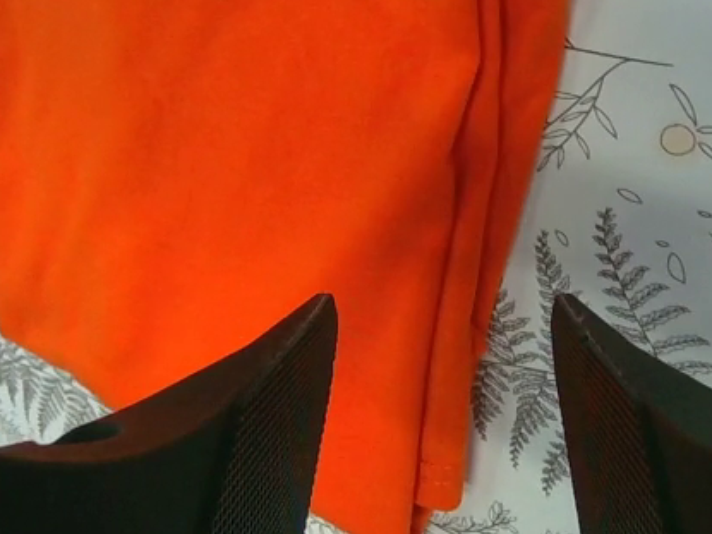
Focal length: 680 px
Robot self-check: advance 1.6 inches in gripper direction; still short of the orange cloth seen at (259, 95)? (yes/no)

Yes

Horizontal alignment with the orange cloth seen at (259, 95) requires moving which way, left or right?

Left

